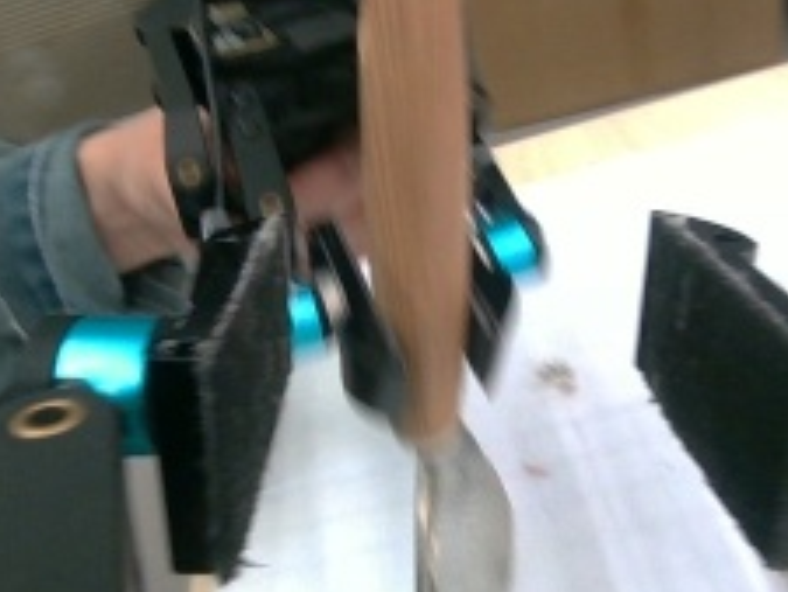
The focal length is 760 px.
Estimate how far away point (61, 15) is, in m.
2.325
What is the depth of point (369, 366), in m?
0.147
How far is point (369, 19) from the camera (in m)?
0.125
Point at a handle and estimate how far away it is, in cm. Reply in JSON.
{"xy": [411, 29], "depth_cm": 11.7}
